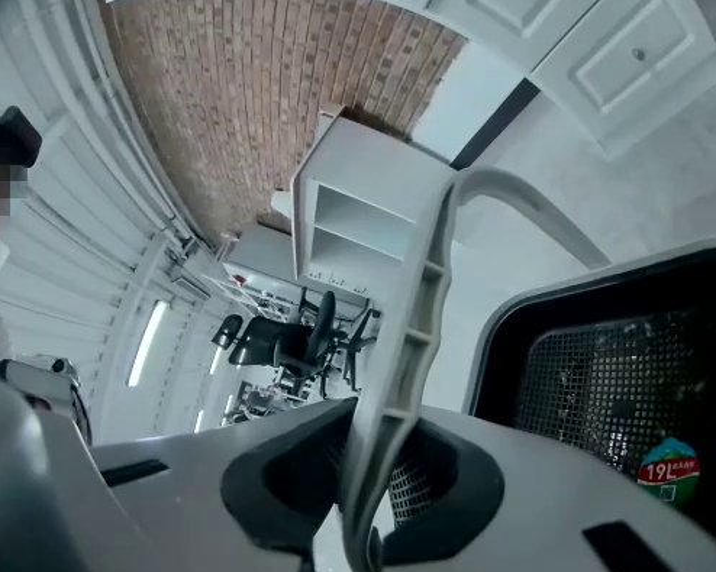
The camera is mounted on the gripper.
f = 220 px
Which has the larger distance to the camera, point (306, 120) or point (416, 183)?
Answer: point (306, 120)
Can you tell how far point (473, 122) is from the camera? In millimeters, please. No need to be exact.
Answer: 813
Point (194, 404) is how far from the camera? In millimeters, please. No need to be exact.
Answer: 4427
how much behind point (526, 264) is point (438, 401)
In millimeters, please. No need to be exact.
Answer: 167
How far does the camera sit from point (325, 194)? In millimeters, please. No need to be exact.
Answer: 1099
